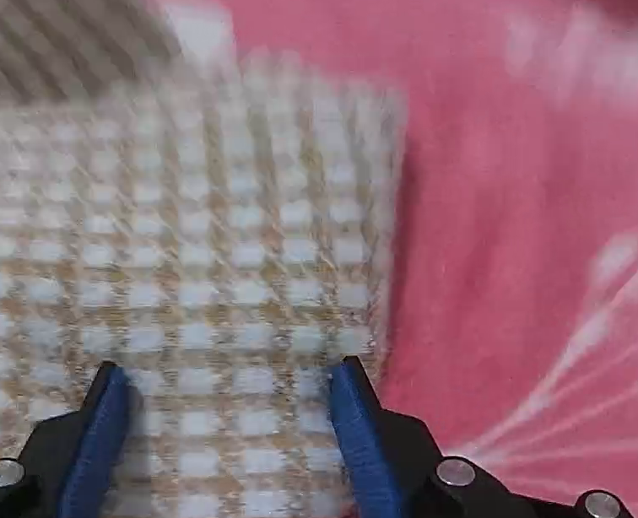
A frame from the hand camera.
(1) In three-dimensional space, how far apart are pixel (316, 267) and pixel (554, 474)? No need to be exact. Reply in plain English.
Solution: Close to 8 centimetres.
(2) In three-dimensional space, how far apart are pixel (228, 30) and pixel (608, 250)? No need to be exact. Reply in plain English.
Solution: Close to 18 centimetres.
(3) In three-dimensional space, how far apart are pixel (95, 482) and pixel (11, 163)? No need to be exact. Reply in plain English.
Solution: Close to 12 centimetres.
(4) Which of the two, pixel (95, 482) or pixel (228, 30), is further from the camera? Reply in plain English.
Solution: Pixel (228, 30) is further away.
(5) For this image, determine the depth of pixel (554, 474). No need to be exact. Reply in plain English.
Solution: Estimated at 11 centimetres.
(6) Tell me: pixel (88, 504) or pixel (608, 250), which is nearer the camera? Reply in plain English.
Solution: Pixel (88, 504) is closest.
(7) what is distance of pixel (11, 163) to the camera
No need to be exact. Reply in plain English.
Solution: Roughly 15 centimetres from the viewpoint.
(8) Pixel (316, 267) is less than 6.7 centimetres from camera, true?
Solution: No
